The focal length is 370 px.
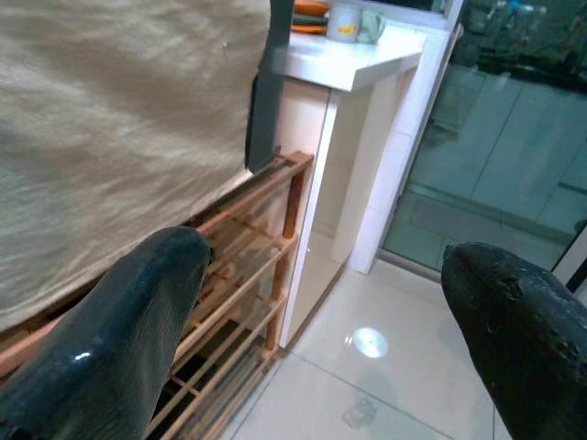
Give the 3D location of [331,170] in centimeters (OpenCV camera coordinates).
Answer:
(7.3, -9.0, 73.4)

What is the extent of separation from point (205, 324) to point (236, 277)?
12.5 centimetres

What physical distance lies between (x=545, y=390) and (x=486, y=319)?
0.058 ft

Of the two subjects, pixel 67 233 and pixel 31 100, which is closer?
pixel 31 100

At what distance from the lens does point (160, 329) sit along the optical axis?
0.240 feet

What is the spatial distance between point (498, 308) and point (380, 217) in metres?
1.13

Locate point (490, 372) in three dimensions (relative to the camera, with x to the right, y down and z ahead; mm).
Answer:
(42, 34, 80)

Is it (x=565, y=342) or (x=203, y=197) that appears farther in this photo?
(x=203, y=197)

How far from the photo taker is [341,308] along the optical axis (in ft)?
3.85

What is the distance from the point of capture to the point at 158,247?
80 millimetres

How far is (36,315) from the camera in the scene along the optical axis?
287 mm

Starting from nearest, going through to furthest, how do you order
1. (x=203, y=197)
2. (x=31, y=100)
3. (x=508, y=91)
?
1. (x=31, y=100)
2. (x=203, y=197)
3. (x=508, y=91)

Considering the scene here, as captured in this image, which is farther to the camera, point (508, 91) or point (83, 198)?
point (508, 91)

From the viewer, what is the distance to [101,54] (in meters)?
0.26

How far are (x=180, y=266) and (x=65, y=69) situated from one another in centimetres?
22.5

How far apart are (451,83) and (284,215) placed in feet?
2.36

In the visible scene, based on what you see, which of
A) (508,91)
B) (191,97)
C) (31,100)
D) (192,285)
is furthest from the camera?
(508,91)

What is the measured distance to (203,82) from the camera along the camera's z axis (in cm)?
35.3

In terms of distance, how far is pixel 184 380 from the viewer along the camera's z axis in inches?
25.32

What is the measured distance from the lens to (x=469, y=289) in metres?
0.09

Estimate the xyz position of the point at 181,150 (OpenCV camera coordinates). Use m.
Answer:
(-0.110, -0.064, 0.362)

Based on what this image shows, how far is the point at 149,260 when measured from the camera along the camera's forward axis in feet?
0.24

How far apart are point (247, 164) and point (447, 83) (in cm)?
86.2
